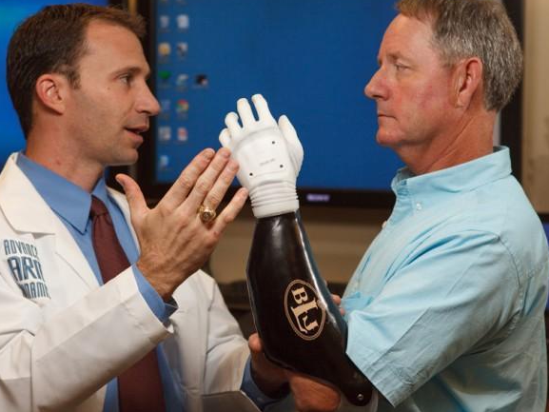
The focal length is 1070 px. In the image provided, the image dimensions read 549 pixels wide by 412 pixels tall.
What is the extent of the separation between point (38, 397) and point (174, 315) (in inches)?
16.6

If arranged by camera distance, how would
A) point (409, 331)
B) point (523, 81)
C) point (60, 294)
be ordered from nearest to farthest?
point (409, 331) → point (60, 294) → point (523, 81)

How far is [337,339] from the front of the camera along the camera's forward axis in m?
1.36

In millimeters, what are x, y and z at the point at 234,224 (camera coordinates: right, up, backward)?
(-113, -51, -3017)

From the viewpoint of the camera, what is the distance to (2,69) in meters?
3.00

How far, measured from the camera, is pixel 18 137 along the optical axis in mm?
2994

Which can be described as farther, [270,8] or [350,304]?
[270,8]

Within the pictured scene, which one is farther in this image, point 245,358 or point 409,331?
point 245,358

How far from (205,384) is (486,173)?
26.2 inches

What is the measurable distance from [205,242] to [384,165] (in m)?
1.42

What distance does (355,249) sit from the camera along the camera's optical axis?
2942 millimetres

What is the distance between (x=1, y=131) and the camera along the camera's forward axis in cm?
301

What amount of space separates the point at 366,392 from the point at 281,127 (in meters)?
0.38

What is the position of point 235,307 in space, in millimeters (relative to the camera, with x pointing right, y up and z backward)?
(-100, -260, -2724)

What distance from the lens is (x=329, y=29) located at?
9.14 feet

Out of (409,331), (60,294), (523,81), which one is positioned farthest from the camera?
(523,81)

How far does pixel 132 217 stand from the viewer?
57.8 inches

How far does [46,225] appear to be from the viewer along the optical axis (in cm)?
174

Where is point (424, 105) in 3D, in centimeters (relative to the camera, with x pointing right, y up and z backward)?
(21, 14, -153)

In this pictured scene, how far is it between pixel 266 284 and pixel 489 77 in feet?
1.48

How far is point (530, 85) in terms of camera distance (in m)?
2.74

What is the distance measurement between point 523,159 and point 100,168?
130 cm

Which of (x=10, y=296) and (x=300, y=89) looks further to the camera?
(x=300, y=89)
